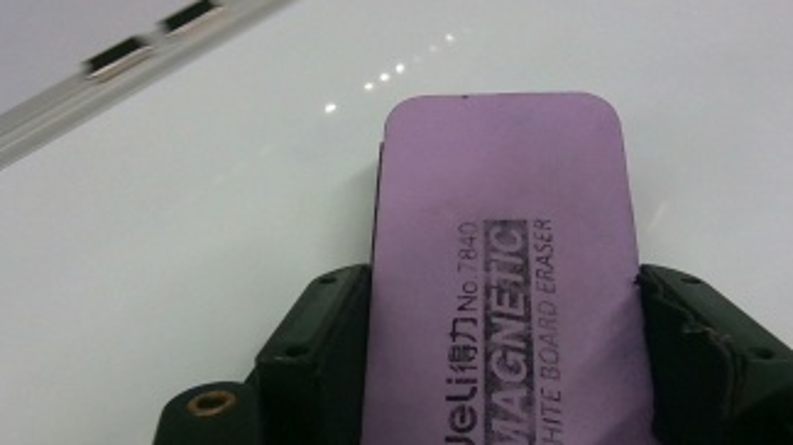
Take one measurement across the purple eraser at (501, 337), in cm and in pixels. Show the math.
Real span ~ 4.4 cm
Opposite edges: (370, 337), (642, 337)
Apparent span = 642 - 370 = 272 px
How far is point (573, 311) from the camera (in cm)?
8.6
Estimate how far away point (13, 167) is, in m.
0.149
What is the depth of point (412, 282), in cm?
9.0
